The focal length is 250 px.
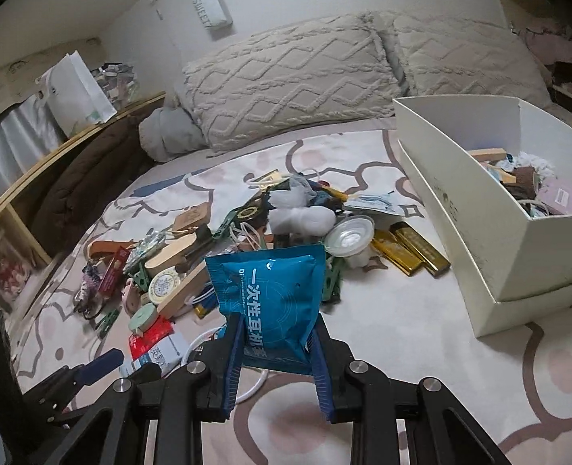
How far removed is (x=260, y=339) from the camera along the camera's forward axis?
106mm

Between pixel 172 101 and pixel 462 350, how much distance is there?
1.144 metres

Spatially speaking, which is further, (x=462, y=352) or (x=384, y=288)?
(x=384, y=288)

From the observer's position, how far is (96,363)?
0.509ft

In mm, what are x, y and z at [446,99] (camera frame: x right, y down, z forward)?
(246, -211, 285)

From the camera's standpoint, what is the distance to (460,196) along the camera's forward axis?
0.168 meters

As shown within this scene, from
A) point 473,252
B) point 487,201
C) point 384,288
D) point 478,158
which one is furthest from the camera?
point 478,158

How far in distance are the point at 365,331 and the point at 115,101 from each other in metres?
1.158

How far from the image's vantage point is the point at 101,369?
0.157m

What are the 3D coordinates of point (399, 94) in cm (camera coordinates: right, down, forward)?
(34.9, -43.4, 63.0)

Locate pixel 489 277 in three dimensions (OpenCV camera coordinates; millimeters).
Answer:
(143, 27, 129)

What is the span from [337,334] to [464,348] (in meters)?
0.109

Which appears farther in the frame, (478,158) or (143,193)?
(143,193)

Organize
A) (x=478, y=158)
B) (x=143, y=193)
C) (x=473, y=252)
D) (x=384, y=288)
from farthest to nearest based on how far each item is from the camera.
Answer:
(x=143, y=193), (x=478, y=158), (x=384, y=288), (x=473, y=252)

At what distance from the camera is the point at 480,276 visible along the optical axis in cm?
13.9

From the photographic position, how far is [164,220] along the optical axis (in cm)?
46.8

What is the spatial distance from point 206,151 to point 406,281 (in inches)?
33.63

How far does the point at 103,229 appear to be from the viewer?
526 mm

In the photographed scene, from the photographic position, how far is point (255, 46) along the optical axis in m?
0.633

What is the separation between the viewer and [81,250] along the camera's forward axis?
0.453 meters

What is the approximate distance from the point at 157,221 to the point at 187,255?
22.3cm

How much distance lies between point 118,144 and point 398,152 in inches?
35.86

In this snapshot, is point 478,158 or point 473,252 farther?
point 478,158
